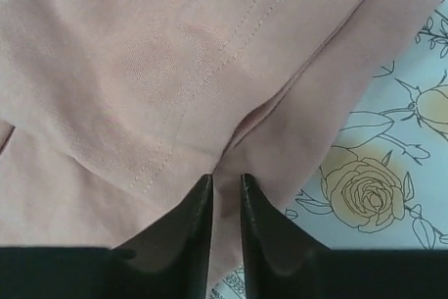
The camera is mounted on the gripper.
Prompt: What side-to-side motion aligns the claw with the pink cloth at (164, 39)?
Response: 24 mm left.

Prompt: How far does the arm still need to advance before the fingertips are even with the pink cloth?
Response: Approx. 42 mm.

